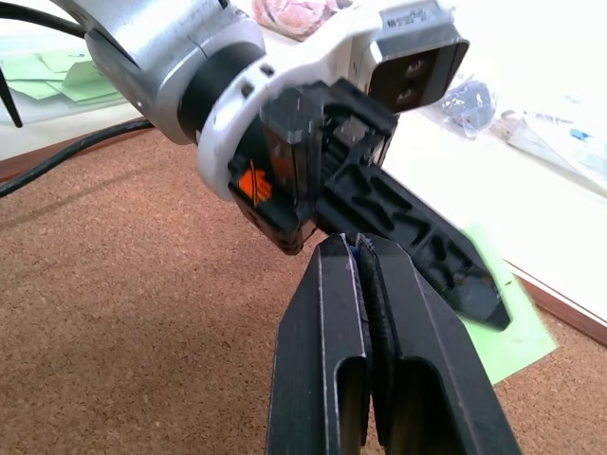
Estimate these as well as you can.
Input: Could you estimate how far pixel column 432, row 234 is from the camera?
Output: 125 millimeters
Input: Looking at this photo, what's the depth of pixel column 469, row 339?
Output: 62 millimeters
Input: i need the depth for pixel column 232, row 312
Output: 194 millimeters
